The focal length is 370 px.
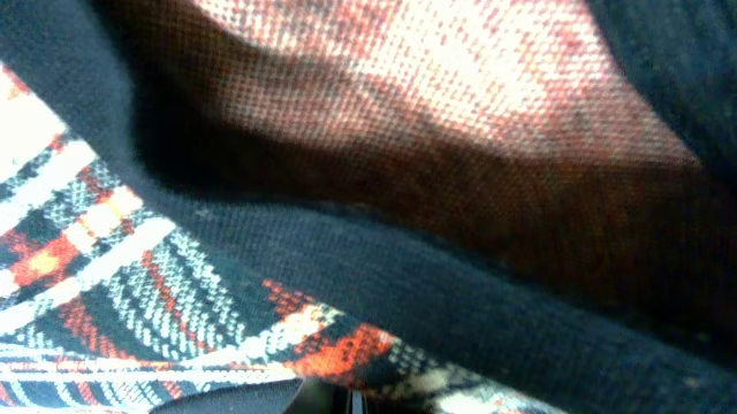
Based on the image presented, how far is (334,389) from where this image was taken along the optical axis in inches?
2.44

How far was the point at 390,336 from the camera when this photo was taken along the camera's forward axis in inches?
2.46

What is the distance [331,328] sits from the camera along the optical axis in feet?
0.217

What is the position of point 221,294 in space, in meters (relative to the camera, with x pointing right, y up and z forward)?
(-0.028, -0.017, 0.072)

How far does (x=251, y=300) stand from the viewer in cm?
7.1

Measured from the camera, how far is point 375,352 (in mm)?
64

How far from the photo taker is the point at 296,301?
2.67 inches

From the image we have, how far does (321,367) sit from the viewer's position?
0.219 ft

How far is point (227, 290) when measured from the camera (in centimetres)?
7.2

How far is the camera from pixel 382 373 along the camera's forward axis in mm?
65

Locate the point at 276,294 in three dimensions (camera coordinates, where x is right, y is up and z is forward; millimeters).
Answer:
(-16, -17, 69)
